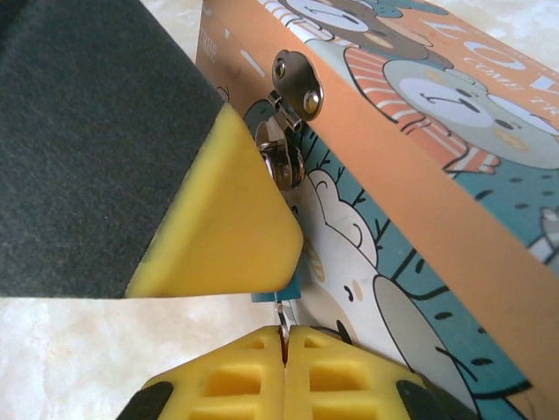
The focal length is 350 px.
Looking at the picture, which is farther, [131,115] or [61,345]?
[61,345]

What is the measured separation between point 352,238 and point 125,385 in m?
0.149

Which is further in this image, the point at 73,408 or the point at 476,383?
the point at 73,408

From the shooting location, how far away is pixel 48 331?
191 mm

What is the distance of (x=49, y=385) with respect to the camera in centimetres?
17.4

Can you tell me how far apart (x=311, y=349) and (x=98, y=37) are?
2.76 inches

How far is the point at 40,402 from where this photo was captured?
0.170 metres

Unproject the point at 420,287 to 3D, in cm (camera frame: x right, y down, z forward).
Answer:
(2.7, 1.5, 6.6)

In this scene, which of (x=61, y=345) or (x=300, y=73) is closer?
(x=300, y=73)

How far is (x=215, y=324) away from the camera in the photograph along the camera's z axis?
0.176 metres

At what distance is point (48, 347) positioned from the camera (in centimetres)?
18.6

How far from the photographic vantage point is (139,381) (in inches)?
6.58

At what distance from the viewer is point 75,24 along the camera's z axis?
5.0cm

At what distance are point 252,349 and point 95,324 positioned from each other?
0.149 meters

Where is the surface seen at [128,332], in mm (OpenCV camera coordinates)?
(-80, 65, 182)

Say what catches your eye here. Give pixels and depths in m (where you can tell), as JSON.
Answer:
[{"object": "thin metal key", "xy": [282, 317]}, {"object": "padlock", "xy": [293, 286], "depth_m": 0.089}]

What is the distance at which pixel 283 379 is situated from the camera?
0.065 m

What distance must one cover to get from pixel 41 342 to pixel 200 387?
0.574 ft
